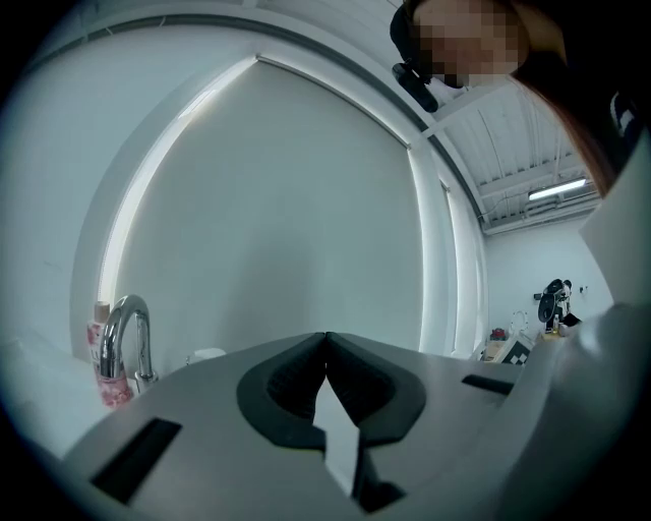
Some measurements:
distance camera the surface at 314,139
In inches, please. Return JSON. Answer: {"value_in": 27.3}
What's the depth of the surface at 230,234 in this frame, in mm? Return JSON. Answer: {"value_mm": 443}
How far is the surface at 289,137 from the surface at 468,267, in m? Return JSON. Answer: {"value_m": 2.385}
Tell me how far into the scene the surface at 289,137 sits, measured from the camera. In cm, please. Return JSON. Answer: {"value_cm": 61.6}
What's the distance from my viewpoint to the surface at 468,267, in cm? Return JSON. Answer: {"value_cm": 160.2}
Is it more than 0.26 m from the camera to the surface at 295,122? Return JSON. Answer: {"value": true}
